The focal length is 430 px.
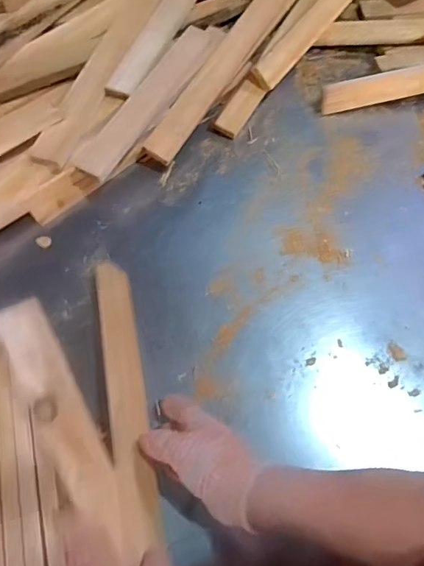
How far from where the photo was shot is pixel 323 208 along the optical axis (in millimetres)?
703

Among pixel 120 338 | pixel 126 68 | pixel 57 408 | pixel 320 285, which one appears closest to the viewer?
pixel 57 408

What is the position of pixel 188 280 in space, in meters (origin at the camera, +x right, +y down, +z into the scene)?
(-0.035, -0.006, 0.669)

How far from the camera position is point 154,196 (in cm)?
72.5

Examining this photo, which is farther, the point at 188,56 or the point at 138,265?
the point at 188,56

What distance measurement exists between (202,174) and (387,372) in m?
0.429

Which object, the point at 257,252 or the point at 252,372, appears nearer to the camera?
the point at 252,372

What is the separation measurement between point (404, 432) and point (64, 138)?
2.146 ft

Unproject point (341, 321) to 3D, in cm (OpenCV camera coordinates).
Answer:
(19.2, 5.5, 63.8)

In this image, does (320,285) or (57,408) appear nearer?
(57,408)

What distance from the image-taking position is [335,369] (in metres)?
0.618

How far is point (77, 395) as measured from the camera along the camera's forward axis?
48.0 cm

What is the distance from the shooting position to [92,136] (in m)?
0.685

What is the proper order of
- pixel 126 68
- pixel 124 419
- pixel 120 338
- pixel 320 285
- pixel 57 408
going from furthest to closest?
pixel 126 68, pixel 320 285, pixel 120 338, pixel 124 419, pixel 57 408

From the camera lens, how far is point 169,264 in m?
0.682

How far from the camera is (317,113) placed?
30.32 inches

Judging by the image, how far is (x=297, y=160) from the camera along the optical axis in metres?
0.735

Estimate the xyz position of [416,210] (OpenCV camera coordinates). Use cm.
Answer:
(34.6, -12.2, 69.8)

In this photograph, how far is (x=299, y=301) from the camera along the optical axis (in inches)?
25.46

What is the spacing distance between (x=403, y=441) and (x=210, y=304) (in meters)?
0.317

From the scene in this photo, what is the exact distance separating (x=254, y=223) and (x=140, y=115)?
10.44 inches

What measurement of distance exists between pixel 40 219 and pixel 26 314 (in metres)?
0.286

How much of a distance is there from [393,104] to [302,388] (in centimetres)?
56.5
